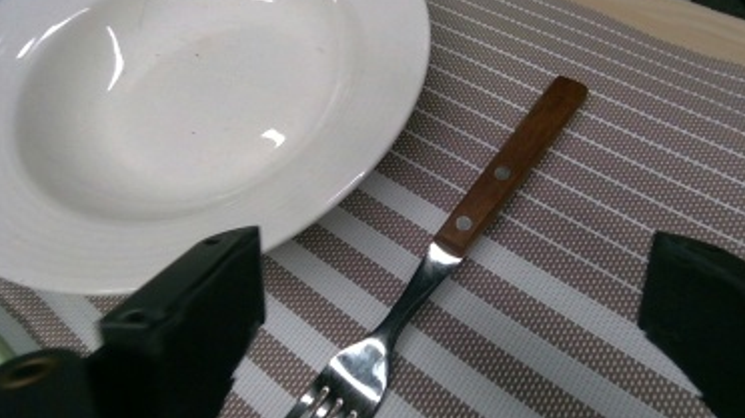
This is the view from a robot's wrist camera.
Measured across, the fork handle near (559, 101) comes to 15mm.
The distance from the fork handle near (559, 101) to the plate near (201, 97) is 170mm.
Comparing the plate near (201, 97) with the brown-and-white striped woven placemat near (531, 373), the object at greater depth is the plate.
